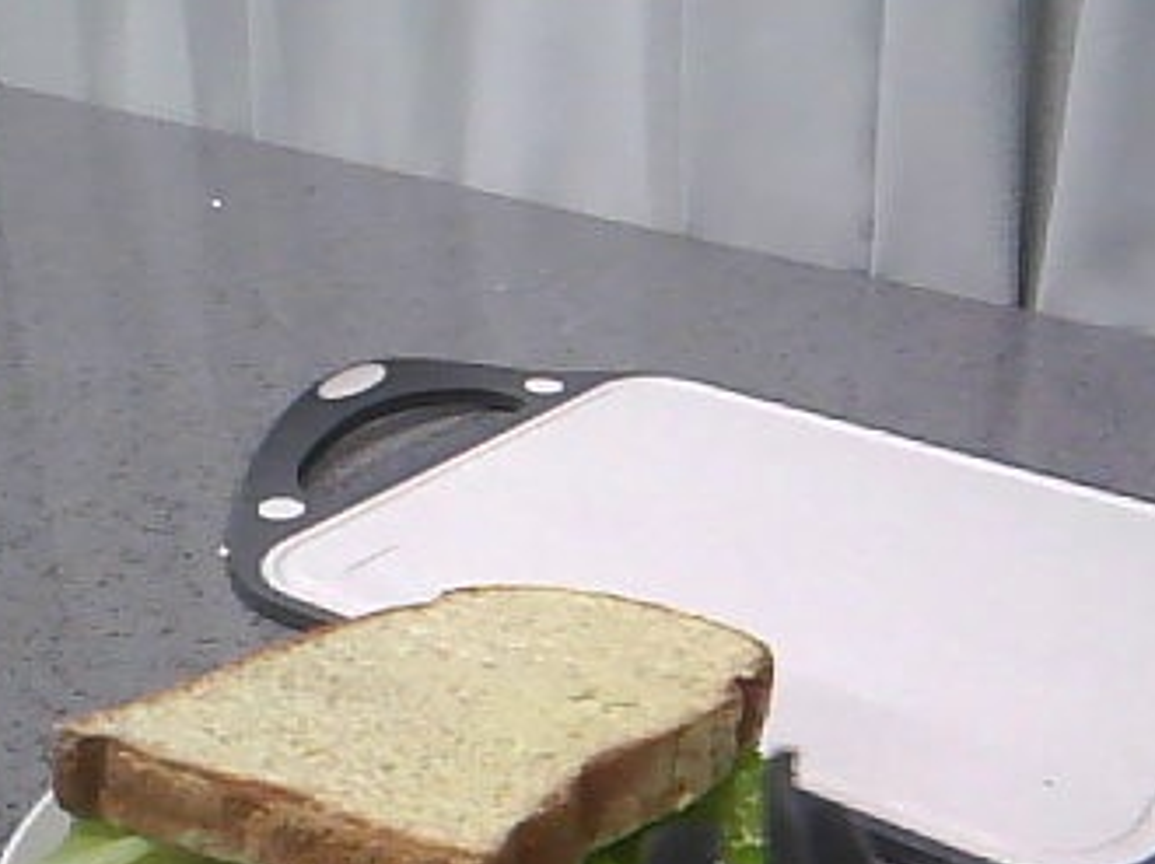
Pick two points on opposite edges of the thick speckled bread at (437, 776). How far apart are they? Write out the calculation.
True size ≈ 13.3 cm
Endpoints: (193, 846), (769, 682)
Apparent size = sqrt((769 - 193)^2 + (846 - 682)^2) = 599 px
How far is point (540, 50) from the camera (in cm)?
96.1
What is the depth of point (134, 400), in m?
0.70
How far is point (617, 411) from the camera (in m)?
0.70
